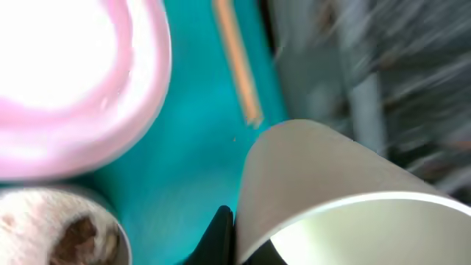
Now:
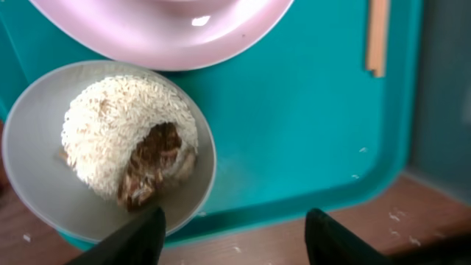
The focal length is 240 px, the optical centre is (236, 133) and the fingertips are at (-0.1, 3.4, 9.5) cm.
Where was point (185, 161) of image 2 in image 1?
[107, 243]
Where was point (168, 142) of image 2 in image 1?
[83, 235]
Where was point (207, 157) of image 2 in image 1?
[123, 250]
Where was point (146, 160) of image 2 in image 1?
[64, 259]
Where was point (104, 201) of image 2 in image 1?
out of view
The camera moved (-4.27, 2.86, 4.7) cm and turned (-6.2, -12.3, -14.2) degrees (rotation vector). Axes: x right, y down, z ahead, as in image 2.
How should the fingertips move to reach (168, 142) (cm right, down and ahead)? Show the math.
Same point in image 1: (83, 235)
Lens distortion: small
With the camera's turn undone = (83, 235) rotated by (6.2, 12.3, 14.2) degrees = (136, 168)
Shift in x = 136 - 168 = -32 px
Pixels from centre = 136 - 236 = -100 px
Depth = (focal length * move right - pixels from centre * move ahead) / shift = (240 * (-4.27) - (-100) * 4.7) / (-32) = (-1024.8 - (-470)) / (-32) = -554.8 / (-32) = 17.3 cm
Right of the camera = (x - centre x) * depth / focal length = (168 - 236) * 17.3 / 240 = -4.9 cm
Down from the camera = (y - centre y) * depth / focal length = (142 - 133) * 17.3 / 240 = 0.6 cm
Offset = (right, down, depth) - fingertips = (-4.9, 0.6, 17.3) - (-0.1, 3.4, 9.5) = (-4.8, -2.8, 7.8) cm
Between the fingers? no
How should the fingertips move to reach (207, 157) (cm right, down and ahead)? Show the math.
Same point in image 1: (123, 250)
Lens distortion: small
With the camera's turn undone = (123, 250) rotated by (6.2, 12.3, 14.2) degrees = (165, 190)
Shift in x = 165 - 207 = -42 px
Pixels from centre = 165 - 236 = -71 px
Depth = (focal length * move right - pixels from centre * move ahead) / shift = (240 * (-4.27) - (-71) * 4.7) / (-42) = (-1024.8 - (-333.7)) / (-42) = -691.1 / (-42) = 16.5 cm
Right of the camera = (x - centre x) * depth / focal length = (207 - 236) * 16.5 / 240 = -2.0 cm
Down from the camera = (y - centre y) * depth / focal length = (157 - 133) * 16.5 / 240 = 1.6 cm
Offset = (right, down, depth) - fingertips = (-2.0, 1.6, 16.5) - (-0.1, 3.4, 9.5) = (-1.9, -1.8, 7.0) cm
Between the fingers? no
